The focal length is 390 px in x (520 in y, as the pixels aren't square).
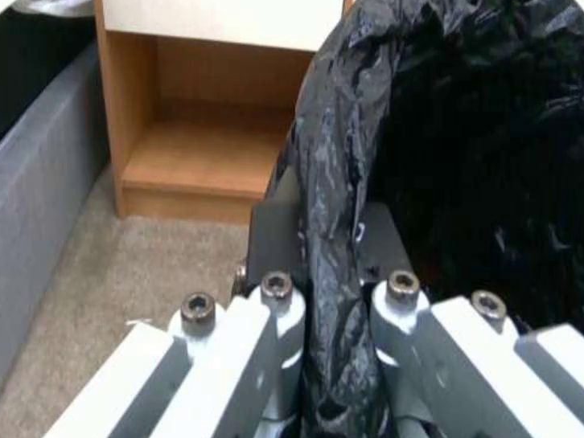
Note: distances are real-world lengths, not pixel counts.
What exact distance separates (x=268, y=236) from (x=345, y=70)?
45mm

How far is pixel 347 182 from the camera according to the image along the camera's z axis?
0.108 m

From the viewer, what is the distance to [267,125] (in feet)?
2.947

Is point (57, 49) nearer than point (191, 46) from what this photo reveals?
Yes

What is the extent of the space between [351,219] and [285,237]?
19 mm

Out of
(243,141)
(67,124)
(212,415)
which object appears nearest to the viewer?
(212,415)

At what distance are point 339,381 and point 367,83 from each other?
0.068 meters

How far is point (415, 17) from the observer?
0.136 meters

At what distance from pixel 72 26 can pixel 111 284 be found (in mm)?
387

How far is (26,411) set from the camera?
0.485 metres

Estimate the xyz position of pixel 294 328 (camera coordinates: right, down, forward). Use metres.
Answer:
(0.000, 0.019, 0.092)

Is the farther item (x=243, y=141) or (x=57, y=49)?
(x=243, y=141)

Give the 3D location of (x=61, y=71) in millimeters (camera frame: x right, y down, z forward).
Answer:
(-421, -201, 686)

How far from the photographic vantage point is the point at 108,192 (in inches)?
30.67

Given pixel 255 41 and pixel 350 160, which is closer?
pixel 350 160

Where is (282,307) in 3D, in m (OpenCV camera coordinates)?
(-0.002, 0.015, 0.093)

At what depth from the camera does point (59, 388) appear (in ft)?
1.682

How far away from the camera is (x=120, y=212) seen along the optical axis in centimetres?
73.9

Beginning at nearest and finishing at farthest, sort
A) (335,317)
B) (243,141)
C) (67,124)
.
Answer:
(335,317) < (67,124) < (243,141)

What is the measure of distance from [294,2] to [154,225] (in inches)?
15.83

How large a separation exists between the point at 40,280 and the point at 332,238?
24.31 inches

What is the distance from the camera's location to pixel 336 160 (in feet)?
0.356

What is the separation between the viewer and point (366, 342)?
0.093 m
